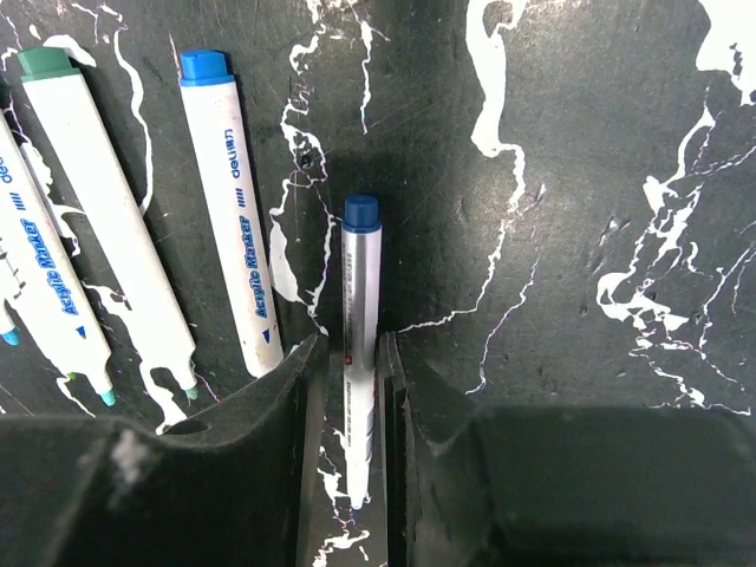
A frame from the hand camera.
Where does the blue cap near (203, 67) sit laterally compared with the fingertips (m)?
Left by 0.032 meters
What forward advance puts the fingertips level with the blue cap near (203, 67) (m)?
0.025 meters
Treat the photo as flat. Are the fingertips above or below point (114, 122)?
Below
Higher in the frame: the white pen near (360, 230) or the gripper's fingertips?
The white pen near (360, 230)
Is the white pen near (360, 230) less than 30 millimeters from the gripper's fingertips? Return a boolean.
False
